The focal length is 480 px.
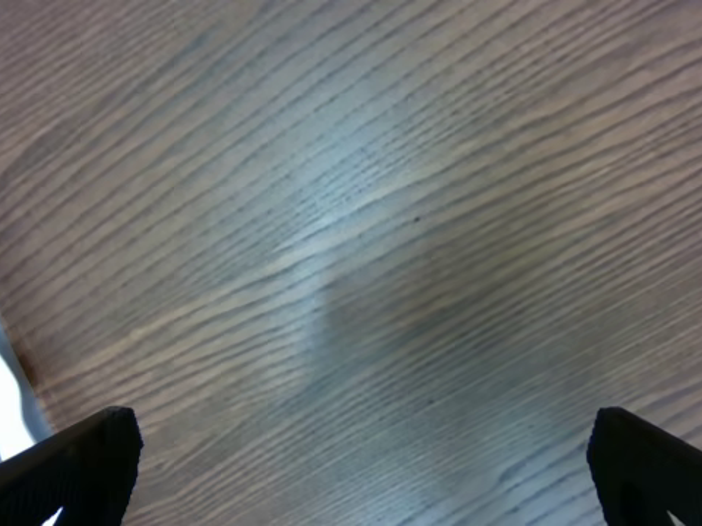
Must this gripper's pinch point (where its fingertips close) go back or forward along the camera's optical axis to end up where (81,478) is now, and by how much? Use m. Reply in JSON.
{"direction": "back", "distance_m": 0.017}

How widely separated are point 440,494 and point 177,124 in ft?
0.810

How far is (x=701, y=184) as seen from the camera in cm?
23.6

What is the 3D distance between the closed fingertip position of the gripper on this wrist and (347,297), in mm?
161

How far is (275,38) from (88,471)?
0.746 feet

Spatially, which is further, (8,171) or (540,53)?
(8,171)

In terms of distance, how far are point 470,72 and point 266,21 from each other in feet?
0.359

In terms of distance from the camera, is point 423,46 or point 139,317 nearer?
point 423,46

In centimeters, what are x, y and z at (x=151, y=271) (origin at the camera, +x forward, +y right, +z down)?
(26.3, -11.0, 0.4)

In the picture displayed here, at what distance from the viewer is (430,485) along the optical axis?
0.259m

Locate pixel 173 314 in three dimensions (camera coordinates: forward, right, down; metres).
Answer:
(0.264, -0.098, 0.029)

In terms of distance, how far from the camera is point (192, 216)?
25.9 cm

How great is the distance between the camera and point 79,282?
267 millimetres

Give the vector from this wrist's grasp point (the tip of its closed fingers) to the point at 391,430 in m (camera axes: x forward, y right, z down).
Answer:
(0.163, 0.021, 0.057)

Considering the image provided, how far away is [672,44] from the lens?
0.761ft

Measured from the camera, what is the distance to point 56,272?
0.879 ft

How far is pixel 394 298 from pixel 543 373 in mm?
88

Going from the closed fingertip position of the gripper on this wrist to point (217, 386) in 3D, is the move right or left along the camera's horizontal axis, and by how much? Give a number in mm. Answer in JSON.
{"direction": "left", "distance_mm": 75}

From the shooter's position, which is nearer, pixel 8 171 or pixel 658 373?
pixel 658 373

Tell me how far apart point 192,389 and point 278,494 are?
0.076 meters

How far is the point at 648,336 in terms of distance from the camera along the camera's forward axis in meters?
0.244

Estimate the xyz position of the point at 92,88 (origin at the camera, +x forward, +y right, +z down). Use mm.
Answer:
(258, -141, -95)

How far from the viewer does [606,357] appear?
246 millimetres

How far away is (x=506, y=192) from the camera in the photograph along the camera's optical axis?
244mm

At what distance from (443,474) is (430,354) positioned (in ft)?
0.220
